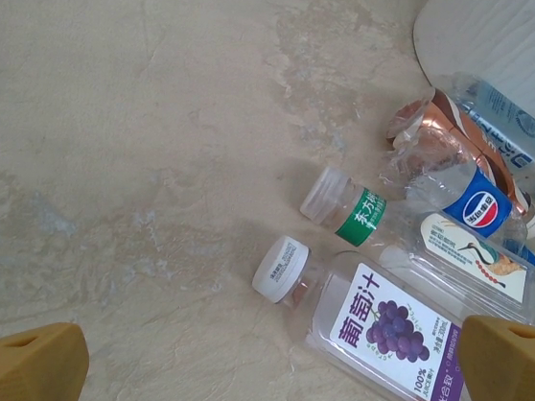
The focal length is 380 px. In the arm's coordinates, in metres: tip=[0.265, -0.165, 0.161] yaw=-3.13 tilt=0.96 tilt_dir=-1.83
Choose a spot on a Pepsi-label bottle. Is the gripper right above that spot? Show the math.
Pepsi-label bottle: pixel (461, 198)
Going straight down, the gripper lands at: (178, 362)
Gap right in the picture ~ 0.176 m
Gap up in the picture ~ 0.107 m
Picture right, in the arm's axes = (cos(yaw), sin(yaw)) = (cos(-3.13), sin(-3.13)) = (-1.000, -0.012)
Picture up, in the arm's axes = (-sin(yaw), cos(yaw)) = (0.012, -1.000)
Move = gap right * picture right + gap up * picture up = 0.176 * (-1.000, -0.012) + 0.107 * (0.012, -1.000) = (-0.175, -0.109) m
New position = tip + move = (0.265, -0.165) + (-0.175, -0.109) = (0.090, -0.274) m
Length of the move = sqrt((-0.175)**2 + (-0.109)**2) = 0.206 m
Lined up (within 0.02 m)? 0.206 >= 0.02, so no
